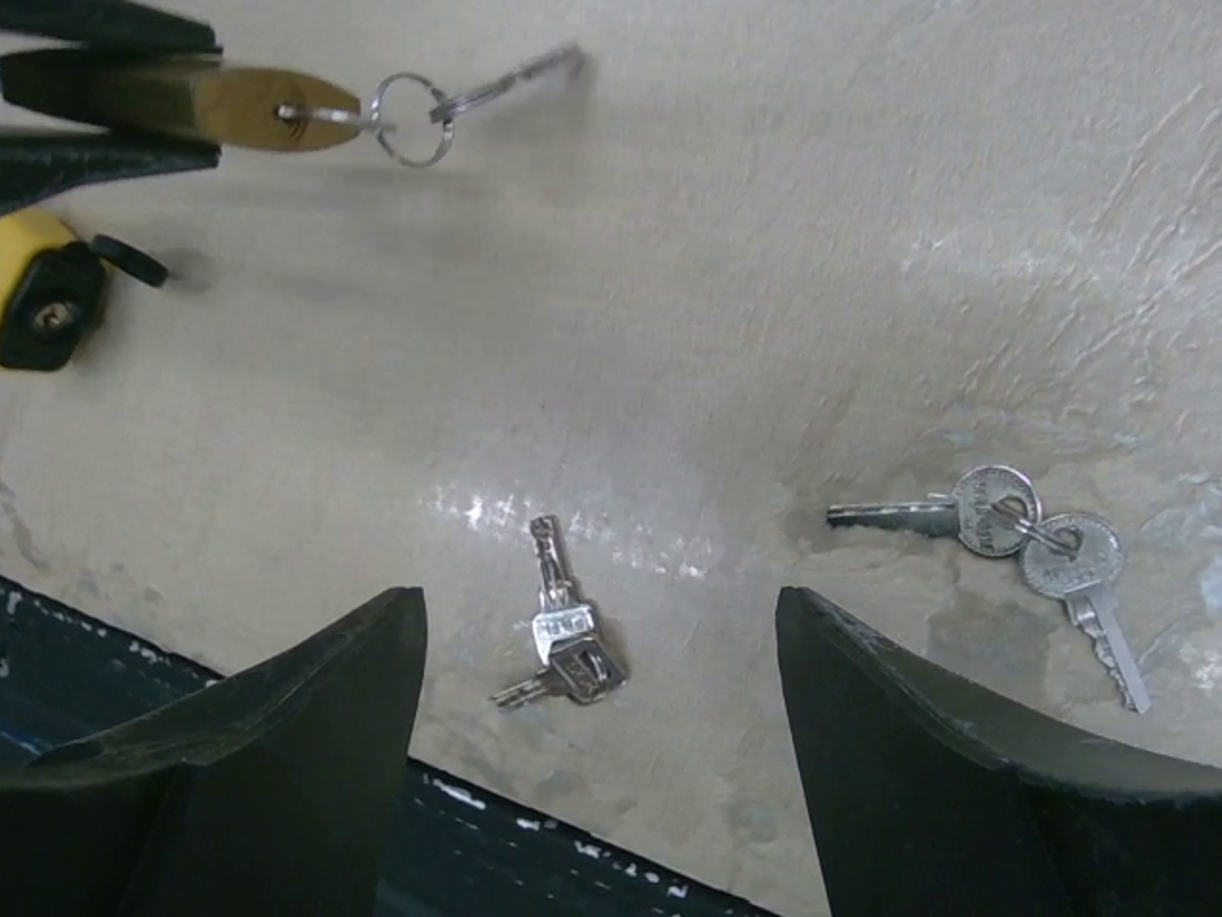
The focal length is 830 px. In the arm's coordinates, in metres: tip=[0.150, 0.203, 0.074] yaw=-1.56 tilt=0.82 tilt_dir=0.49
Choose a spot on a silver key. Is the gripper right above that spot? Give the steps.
Silver key: pixel (1077, 577)
Going straight down, the gripper lands at: (715, 550)
Gap right in the image ≈ 0.079 m
Gap up in the image ≈ 0.000 m
Image right, in the arm's axes = (cos(yaw), sin(yaw)) = (cos(-1.56), sin(-1.56)) = (0.011, -1.000)
Image up, in the arm's axes = (-sin(yaw), cos(yaw)) = (1.000, 0.011)
Move = gap right · image right + gap up · image up = 0.079 · (0.011, -1.000) + 0.000 · (1.000, 0.011) = (0.001, -0.079) m
Goal = tip + move = (0.150, 0.203) + (0.001, -0.079) = (0.151, 0.124) m
Length of the move = √(0.001² + (-0.079)²) = 0.079 m
Lined up (within 0.02 m)? 0.079 ≥ 0.02, so no
